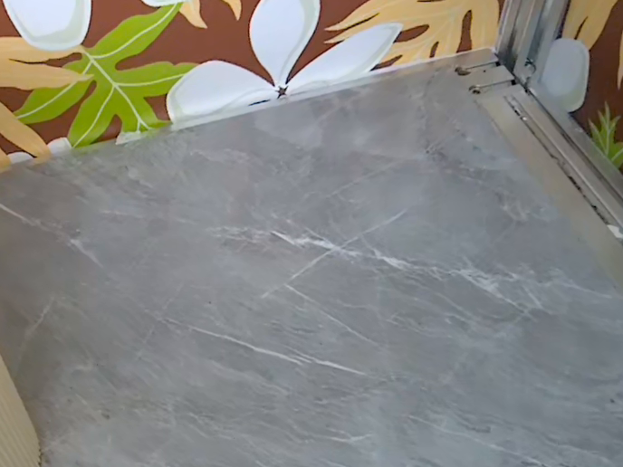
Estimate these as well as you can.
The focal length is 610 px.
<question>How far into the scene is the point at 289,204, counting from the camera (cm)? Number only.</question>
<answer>54.2</answer>
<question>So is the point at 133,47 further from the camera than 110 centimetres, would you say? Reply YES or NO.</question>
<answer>NO</answer>
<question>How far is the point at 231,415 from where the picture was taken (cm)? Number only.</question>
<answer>41.5</answer>
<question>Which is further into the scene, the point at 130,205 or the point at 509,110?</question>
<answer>point at 509,110</answer>
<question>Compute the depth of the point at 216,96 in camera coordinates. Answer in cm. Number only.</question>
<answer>63.6</answer>
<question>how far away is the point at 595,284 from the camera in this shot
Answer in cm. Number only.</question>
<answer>49.8</answer>
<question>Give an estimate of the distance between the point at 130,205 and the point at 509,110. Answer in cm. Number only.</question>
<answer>33.9</answer>
